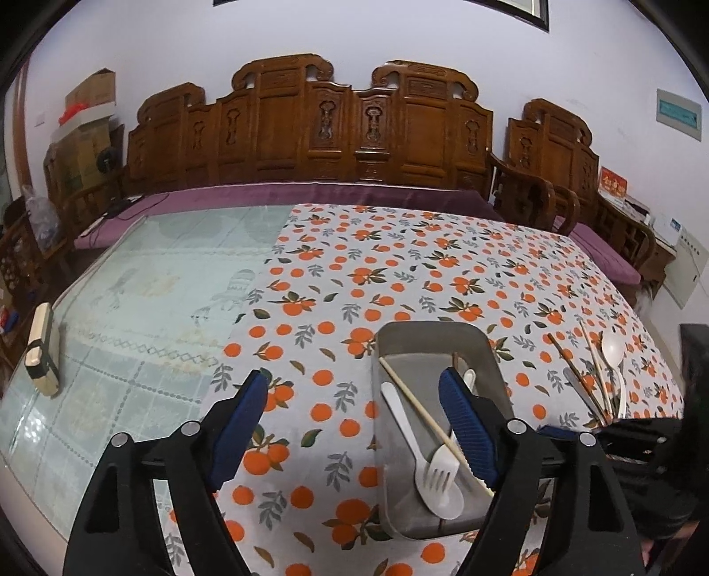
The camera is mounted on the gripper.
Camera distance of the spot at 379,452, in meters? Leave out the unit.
0.222

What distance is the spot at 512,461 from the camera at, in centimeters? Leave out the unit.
5.8

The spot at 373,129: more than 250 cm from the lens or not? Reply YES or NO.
NO.

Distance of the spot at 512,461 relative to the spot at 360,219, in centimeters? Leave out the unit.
58.1

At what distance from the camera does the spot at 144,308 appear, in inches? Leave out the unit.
14.0

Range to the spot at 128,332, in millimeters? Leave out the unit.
314

